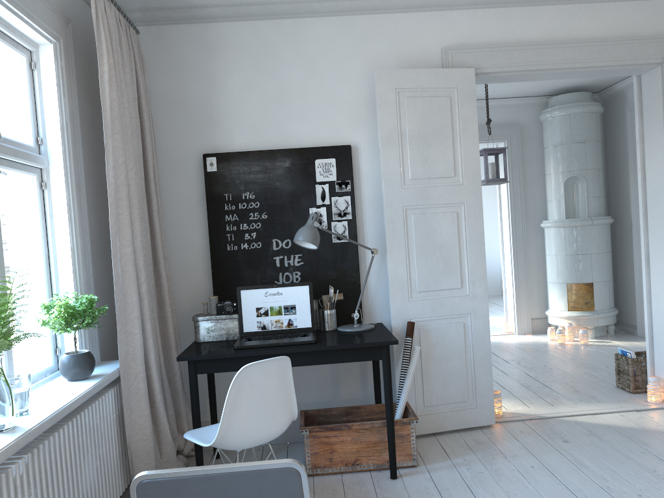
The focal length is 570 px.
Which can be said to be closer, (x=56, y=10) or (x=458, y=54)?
(x=56, y=10)

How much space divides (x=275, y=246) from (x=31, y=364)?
1589 mm

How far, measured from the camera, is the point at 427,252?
367 cm

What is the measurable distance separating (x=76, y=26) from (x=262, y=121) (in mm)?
1176

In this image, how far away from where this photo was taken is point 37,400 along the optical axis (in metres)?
2.31

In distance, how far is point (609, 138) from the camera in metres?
6.79

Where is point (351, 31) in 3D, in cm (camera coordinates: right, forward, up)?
(13, 373, 148)

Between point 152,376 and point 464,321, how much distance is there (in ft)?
6.41

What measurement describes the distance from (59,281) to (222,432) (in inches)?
44.7

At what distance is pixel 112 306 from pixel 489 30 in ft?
9.67

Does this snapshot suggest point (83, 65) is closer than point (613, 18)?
Yes

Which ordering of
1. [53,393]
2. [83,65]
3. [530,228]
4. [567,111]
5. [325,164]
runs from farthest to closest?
[530,228] > [567,111] > [325,164] > [83,65] > [53,393]

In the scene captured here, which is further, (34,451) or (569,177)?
(569,177)

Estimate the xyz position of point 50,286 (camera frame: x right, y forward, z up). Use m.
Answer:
(-1.37, 2.79, -0.13)

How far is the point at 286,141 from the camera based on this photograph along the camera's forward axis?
147 inches

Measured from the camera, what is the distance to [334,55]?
3.73m

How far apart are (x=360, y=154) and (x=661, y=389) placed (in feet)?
8.88

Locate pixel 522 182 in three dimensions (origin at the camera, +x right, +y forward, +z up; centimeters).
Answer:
(227, 683, 91)

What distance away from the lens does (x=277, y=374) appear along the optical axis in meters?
2.54

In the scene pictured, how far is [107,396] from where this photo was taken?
277cm

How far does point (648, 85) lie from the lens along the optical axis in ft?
13.1

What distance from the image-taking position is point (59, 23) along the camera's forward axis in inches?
111

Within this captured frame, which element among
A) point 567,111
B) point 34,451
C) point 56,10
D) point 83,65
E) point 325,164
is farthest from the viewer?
point 567,111
